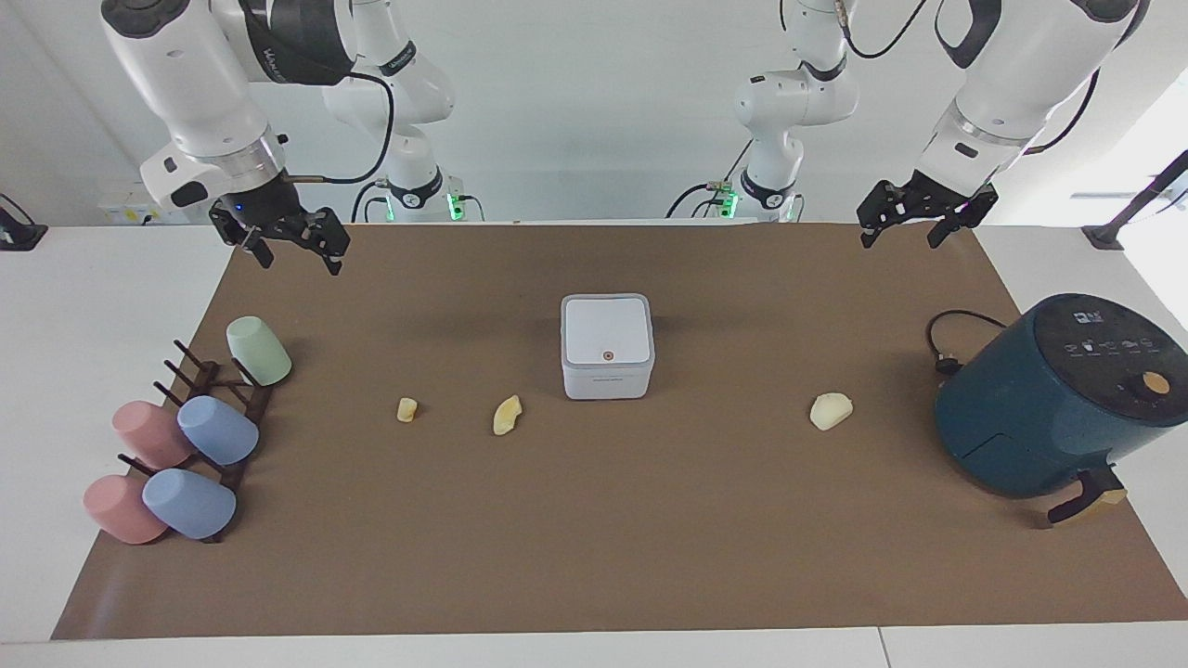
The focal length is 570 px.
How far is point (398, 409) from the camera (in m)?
0.961
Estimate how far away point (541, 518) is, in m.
0.868
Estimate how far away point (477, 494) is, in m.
0.888
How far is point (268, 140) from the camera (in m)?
0.579
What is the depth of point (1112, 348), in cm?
76.2
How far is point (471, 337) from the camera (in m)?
1.067
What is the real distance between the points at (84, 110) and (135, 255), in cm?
86.3
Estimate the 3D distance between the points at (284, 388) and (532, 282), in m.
0.484
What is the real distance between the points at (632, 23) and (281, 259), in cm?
106.5
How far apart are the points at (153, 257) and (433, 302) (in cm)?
59.4
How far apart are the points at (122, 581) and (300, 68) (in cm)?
75.5
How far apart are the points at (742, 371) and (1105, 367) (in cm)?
49.3
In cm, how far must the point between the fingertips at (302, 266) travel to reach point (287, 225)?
9.4
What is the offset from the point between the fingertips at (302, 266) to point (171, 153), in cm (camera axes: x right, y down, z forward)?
-3.6, -9.1, -18.3
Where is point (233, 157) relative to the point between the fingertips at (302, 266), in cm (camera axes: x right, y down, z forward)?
3.3, -8.4, -19.4
